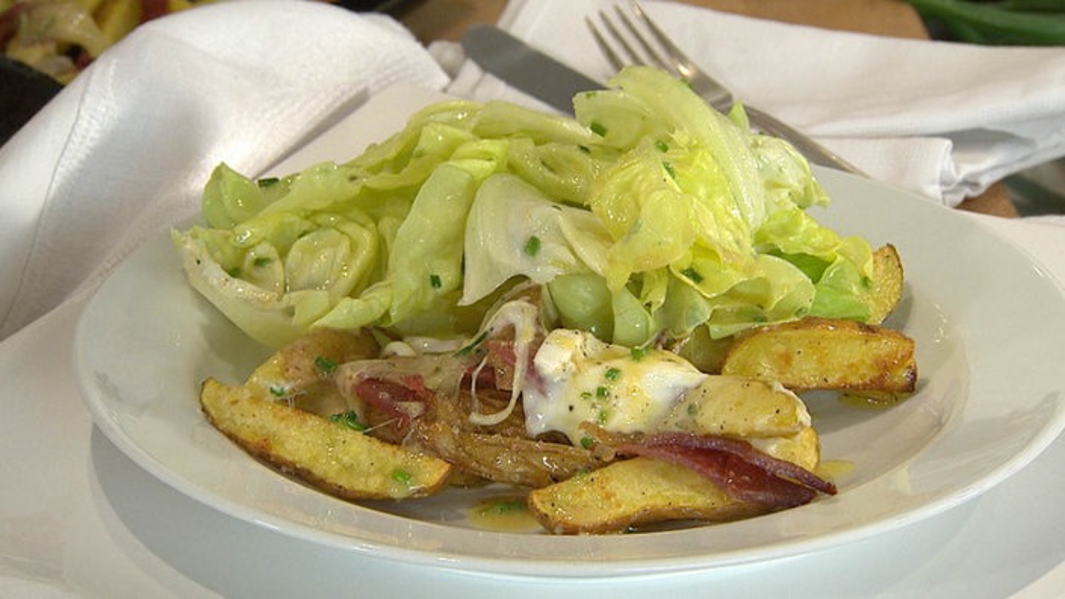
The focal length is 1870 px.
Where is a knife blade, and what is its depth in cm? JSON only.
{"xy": [525, 67], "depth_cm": 69.6}
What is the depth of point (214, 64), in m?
0.655
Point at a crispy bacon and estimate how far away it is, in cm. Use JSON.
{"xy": [734, 468], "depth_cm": 42.2}
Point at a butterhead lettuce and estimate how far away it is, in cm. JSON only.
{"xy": [536, 218], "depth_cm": 47.5}
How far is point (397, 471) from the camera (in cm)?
42.6
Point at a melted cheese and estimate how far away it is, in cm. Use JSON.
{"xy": [601, 386], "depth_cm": 43.7}
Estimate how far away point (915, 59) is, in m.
0.715
